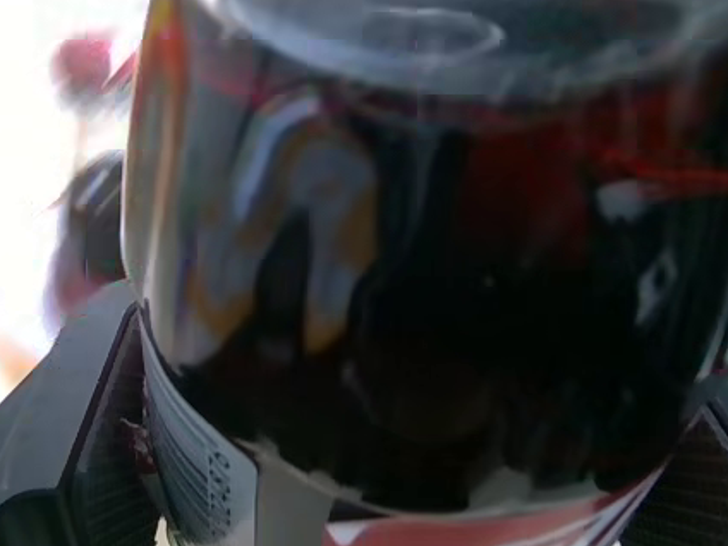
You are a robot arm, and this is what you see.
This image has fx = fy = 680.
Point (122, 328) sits 7.3 cm from the camera.
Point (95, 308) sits 7.6 cm from the camera.
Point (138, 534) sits 7.3 cm from the camera.
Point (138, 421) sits 7.1 cm from the camera.
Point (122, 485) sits 6.8 cm from the camera.
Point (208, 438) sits 5.8 cm from the camera.
